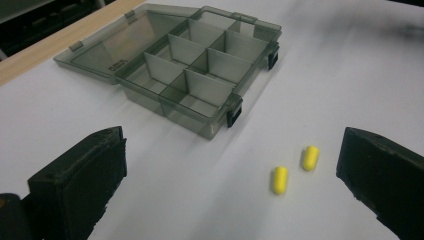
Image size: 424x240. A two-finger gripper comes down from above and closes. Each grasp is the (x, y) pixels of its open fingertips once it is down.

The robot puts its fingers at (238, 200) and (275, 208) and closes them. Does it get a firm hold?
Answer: No

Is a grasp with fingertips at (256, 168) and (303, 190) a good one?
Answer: Yes

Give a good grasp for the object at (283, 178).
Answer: [[261, 176], [296, 187]]

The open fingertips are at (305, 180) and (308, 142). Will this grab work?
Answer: Yes

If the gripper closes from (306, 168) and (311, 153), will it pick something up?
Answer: No

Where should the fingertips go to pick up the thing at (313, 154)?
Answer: [[292, 154], [325, 166]]

